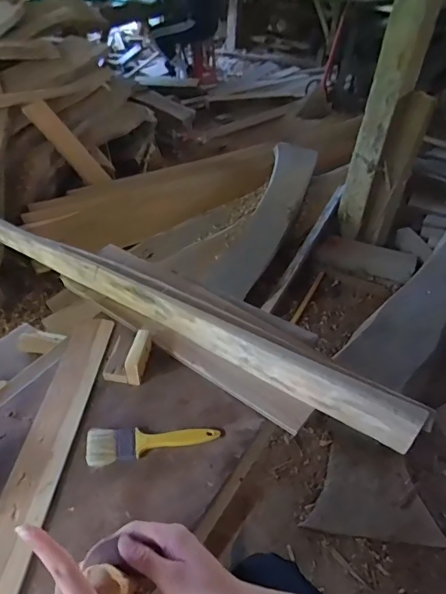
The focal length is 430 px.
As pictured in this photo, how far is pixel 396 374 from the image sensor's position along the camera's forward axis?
165.6 cm

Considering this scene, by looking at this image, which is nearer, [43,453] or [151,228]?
[43,453]

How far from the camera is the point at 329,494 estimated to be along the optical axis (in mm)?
1261

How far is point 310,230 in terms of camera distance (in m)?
2.24

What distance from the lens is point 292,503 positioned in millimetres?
1249

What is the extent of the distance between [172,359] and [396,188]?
1.70m

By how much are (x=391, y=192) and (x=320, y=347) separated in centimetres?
86.9

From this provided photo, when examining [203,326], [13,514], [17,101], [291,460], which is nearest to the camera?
[13,514]

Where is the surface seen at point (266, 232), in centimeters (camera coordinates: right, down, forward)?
(20.3, -29.6, 203.8)

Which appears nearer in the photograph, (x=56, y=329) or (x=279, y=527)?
(x=279, y=527)

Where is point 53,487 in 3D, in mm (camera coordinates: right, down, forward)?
(-214, 241, 519)

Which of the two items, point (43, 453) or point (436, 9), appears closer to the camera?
point (43, 453)

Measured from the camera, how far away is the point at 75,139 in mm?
2328

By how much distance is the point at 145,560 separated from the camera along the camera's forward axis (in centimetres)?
39.1

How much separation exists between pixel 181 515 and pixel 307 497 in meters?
0.88

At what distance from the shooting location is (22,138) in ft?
7.04

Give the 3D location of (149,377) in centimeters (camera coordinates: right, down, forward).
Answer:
(-11.6, 12.8, 66.3)

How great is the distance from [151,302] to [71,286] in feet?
0.62

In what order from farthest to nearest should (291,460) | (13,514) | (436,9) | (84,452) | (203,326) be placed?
(436,9)
(291,460)
(203,326)
(84,452)
(13,514)

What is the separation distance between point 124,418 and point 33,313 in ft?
4.50

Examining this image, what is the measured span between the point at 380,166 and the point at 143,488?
190.9cm

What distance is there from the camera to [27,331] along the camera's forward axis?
0.83m

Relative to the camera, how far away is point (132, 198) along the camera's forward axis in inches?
86.88
